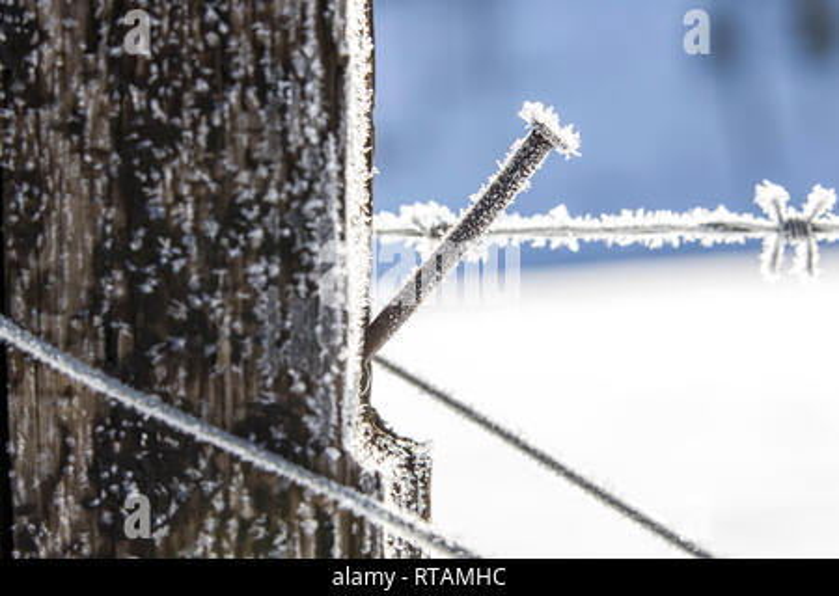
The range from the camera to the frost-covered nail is seven inches.
